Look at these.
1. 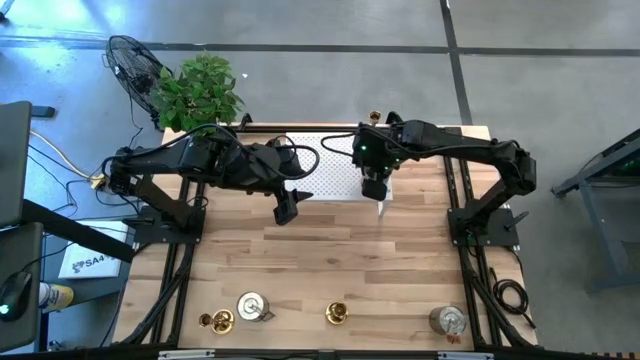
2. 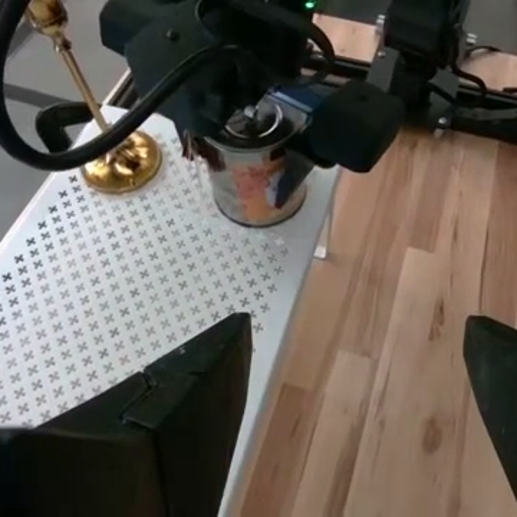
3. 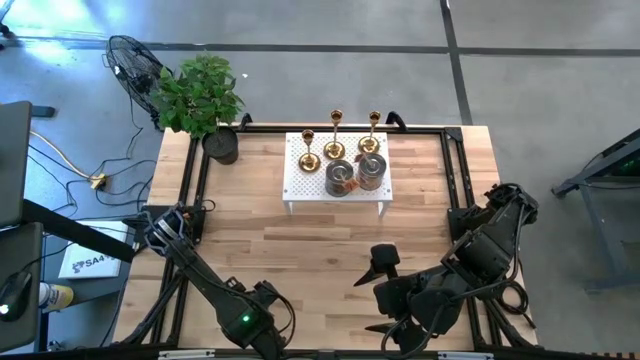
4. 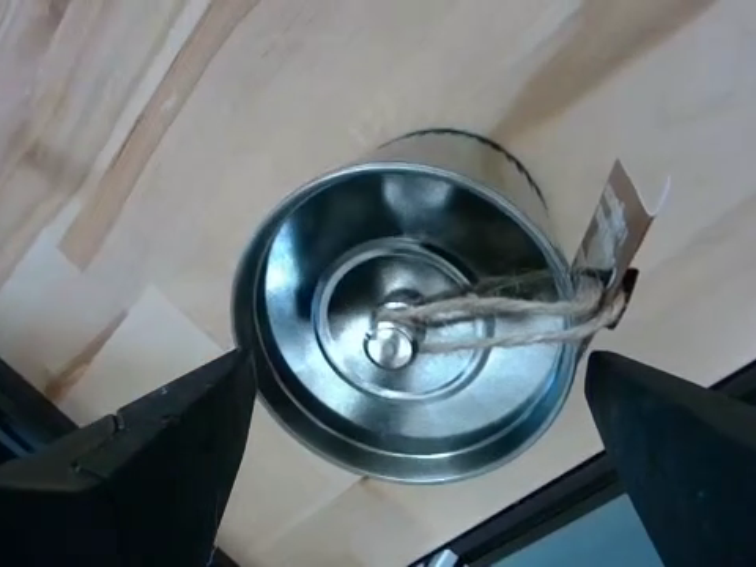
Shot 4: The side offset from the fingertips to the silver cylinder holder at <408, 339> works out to 0.1 inches left.
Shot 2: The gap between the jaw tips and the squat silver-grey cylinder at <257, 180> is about 9.0 inches.
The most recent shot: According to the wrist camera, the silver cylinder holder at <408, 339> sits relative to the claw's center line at 0.3 inches up.
